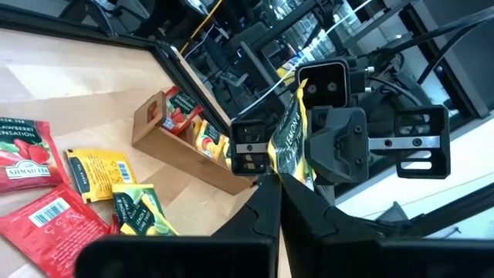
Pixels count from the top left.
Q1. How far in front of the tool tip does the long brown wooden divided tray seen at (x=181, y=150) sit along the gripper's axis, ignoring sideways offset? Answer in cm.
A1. 26.5 centimeters or so.

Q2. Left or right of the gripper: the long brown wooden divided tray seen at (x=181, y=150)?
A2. Going by the photo, left.

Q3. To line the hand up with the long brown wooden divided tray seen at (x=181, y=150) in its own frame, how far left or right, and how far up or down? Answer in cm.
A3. It's 11.7 centimeters left and 9.1 centimeters down in the gripper's frame.

